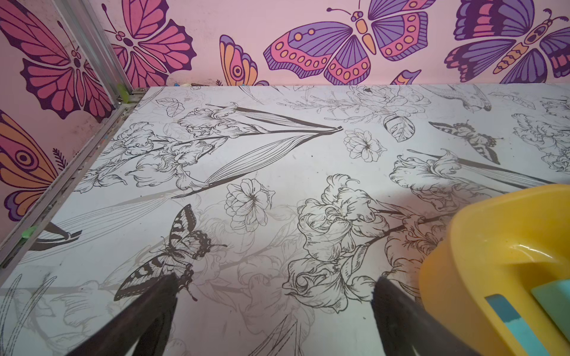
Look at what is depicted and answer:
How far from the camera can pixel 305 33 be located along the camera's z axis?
1.171 ft

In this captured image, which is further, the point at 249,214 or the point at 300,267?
the point at 249,214

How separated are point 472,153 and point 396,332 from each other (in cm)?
29.8

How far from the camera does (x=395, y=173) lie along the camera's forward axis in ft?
0.812

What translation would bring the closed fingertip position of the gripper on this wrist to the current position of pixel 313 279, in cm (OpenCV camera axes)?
(2.9, 3.5, 7.9)

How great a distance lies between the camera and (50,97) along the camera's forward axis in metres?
0.306

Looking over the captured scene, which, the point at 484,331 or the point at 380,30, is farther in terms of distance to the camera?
the point at 380,30

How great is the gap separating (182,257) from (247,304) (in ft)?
0.241

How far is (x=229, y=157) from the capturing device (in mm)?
268

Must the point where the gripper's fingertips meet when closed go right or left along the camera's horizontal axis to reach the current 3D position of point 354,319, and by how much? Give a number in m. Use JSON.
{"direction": "right", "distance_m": 0.058}

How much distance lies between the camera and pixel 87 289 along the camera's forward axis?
171mm

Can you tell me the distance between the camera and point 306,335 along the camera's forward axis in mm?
151

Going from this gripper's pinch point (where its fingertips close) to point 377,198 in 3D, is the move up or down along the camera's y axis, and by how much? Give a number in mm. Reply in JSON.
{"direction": "up", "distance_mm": 26}

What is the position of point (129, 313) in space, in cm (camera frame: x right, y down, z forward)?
(-5.2, 4.5, 6.9)

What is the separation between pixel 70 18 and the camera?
13.14 inches

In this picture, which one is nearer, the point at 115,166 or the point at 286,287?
the point at 286,287

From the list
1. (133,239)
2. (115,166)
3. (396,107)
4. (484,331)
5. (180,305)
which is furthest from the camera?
(396,107)

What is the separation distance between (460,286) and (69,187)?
39.4cm

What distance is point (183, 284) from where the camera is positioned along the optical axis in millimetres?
174

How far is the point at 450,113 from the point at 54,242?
545mm

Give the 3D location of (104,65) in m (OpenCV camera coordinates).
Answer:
(-0.345, -0.202, 0.391)

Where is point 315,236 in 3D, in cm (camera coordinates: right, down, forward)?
(3.5, 5.7, 19.8)

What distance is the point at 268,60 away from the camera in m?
0.388

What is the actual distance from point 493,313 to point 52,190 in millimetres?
476

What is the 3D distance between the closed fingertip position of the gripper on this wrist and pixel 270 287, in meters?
0.086

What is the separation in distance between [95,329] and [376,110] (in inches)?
16.27

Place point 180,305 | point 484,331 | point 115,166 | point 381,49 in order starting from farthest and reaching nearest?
point 381,49
point 115,166
point 180,305
point 484,331
